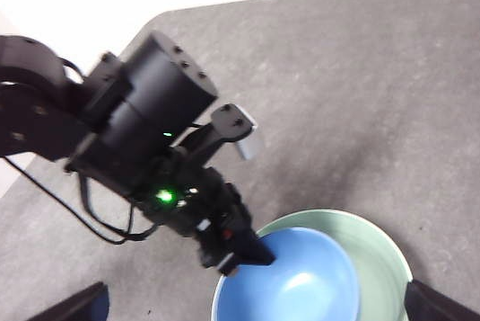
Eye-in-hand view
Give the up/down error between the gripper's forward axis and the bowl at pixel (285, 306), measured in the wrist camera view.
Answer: Down: 173mm
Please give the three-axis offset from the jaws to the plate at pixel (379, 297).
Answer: Right: 117mm, down: 157mm and forward: 221mm
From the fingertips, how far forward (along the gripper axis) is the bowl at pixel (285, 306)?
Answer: 229mm
